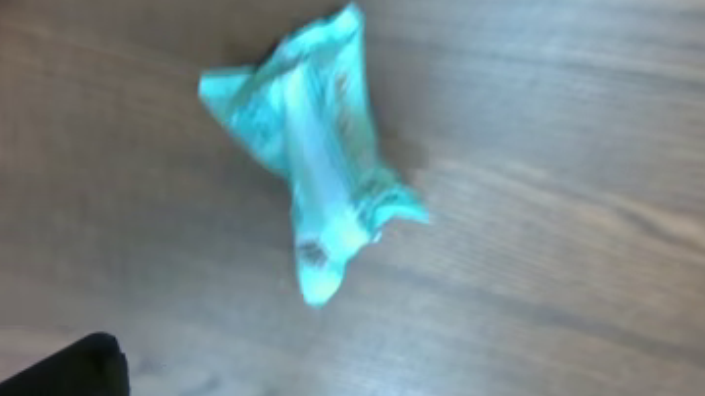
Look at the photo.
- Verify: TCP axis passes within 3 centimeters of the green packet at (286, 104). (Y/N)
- N
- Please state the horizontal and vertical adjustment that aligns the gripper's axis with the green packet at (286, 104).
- You'd move 0.064 meters left and 0.036 meters down.
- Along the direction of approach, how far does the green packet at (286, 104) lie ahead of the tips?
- The green packet at (286, 104): 0.192 meters.
